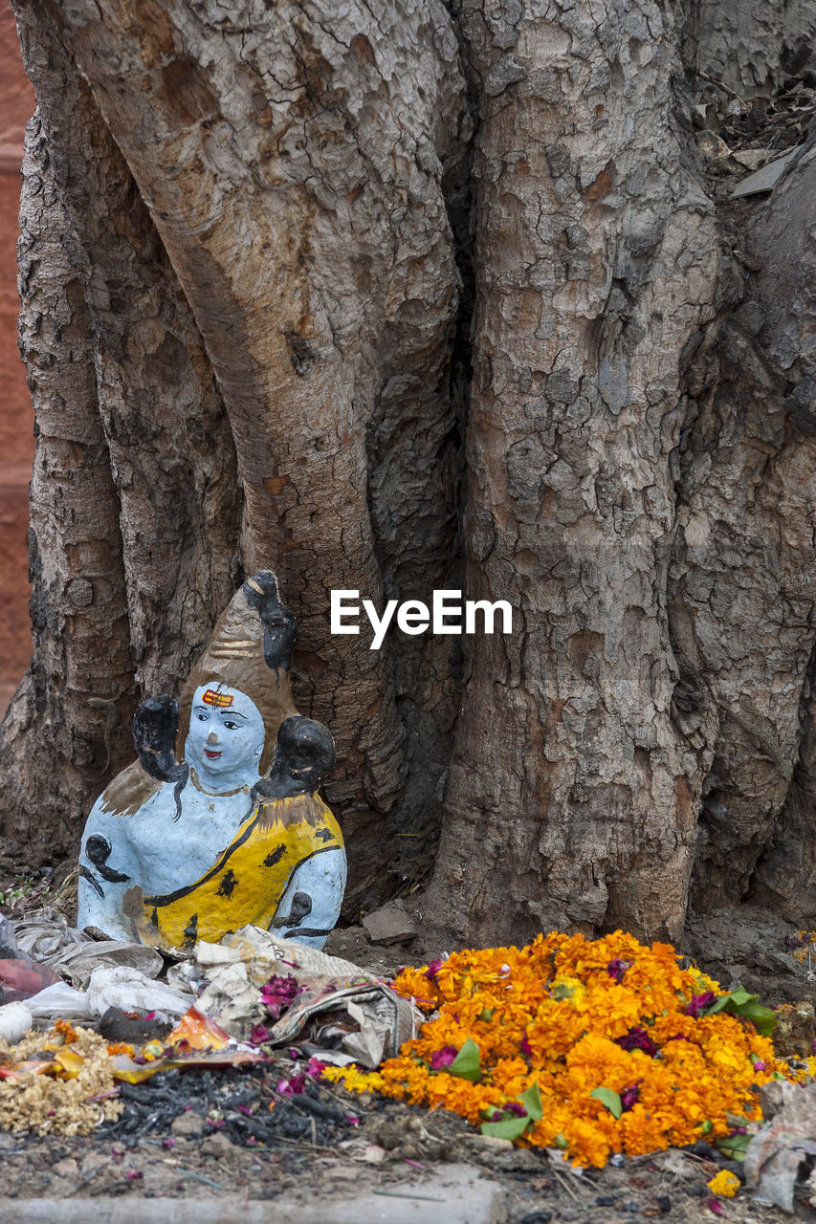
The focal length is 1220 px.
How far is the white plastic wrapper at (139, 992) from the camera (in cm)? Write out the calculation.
Edges: (85, 992), (192, 999)
True span ≈ 26.6 cm
Span in pixels = √((192 − 85)² + (999 − 992)²) = 107 px
Depth = focal length × true span ÷ span in pixels = 1220 × 26.6 ÷ 107 = 303.3 cm
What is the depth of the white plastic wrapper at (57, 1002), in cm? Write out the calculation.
Edges: (22, 1001), (88, 998)
True span ≈ 16.2 cm
Span in pixels = √((88 − 22)² + (1001 − 998)²) = 66 px
Depth = focal length × true span ÷ span in pixels = 1220 × 16.2 ÷ 66 = 299.5 cm
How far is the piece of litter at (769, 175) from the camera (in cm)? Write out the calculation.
Edges: (732, 195), (799, 150)
True span ≈ 24.4 cm
Span in pixels = √((799 − 732)² + (195 − 150)²) = 81 px
Depth = focal length × true span ÷ span in pixels = 1220 × 24.4 ÷ 81 = 367.5 cm
